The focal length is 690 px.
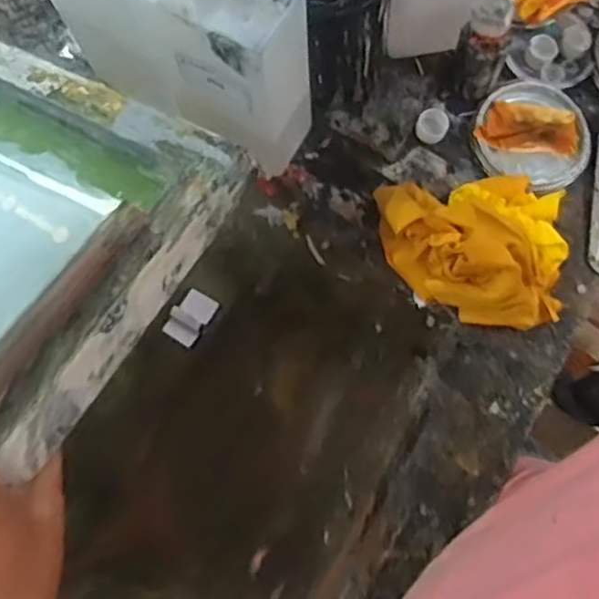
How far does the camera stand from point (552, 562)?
313 millimetres

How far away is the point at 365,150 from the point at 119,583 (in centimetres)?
43.9

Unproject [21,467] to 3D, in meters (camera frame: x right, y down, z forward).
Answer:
(-0.146, 0.086, 0.402)

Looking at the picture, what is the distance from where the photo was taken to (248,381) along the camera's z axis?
0.912 metres

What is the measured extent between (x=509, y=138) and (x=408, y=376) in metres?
0.221

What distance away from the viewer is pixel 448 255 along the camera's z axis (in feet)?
1.677

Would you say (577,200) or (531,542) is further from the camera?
(577,200)

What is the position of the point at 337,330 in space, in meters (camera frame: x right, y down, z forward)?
(0.032, 0.022, 0.561)

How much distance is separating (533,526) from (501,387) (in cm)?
20.6

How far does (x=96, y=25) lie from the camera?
1.676 feet

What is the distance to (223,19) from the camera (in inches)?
16.14

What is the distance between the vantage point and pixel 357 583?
517mm

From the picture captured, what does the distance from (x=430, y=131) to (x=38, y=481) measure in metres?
0.394

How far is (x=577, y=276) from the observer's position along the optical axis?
1.855 feet

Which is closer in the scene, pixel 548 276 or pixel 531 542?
pixel 531 542

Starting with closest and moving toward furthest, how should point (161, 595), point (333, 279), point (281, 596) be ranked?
point (281, 596) < point (333, 279) < point (161, 595)

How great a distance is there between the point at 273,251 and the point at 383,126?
144 millimetres

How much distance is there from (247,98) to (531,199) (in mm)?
252

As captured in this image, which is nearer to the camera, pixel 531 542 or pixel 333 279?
pixel 531 542

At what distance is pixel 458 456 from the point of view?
0.533m

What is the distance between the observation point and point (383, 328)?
1.833 feet

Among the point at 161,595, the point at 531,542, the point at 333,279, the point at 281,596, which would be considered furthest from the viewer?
the point at 161,595

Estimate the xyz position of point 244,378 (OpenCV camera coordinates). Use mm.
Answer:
(-66, 96, 915)
